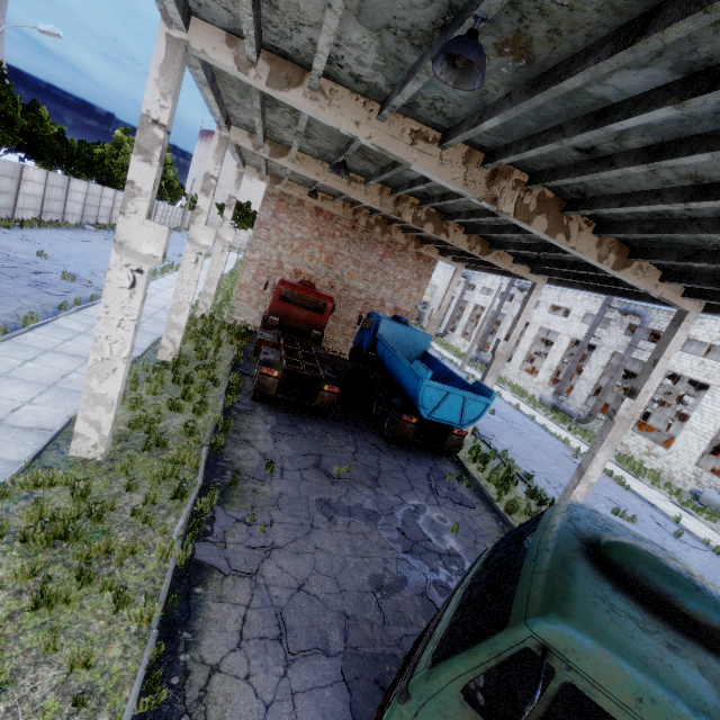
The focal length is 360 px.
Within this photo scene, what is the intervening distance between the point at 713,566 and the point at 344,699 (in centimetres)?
1680

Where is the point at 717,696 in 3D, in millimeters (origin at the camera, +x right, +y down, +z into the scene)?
(2360, 2227, 2379)

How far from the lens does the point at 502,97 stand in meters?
5.05

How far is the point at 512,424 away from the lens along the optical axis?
22.6 meters

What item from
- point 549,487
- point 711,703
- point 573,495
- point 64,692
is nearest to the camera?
point 711,703

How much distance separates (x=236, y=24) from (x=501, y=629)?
28.6ft

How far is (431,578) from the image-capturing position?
7699mm

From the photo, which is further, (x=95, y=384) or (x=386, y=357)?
(x=386, y=357)

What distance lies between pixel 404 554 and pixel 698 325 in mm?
29295

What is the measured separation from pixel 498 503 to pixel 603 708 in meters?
10.5

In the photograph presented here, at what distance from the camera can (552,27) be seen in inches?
142

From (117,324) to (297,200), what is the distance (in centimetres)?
1479

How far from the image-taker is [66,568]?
520cm

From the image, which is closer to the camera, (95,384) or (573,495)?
(95,384)

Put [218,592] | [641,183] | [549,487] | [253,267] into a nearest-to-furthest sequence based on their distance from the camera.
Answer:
[218,592] < [641,183] < [549,487] < [253,267]

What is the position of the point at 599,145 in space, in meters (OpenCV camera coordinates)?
(3.69, -3.31, 5.56)

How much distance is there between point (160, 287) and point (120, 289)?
1765 cm

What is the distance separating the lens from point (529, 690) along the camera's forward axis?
3.14 m

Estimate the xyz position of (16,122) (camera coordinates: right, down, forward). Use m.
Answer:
(-23.46, -16.24, 24.58)

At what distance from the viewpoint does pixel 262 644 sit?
523 cm

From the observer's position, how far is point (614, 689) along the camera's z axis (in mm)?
2381

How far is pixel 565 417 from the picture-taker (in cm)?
2958

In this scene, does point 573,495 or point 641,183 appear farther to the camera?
point 573,495
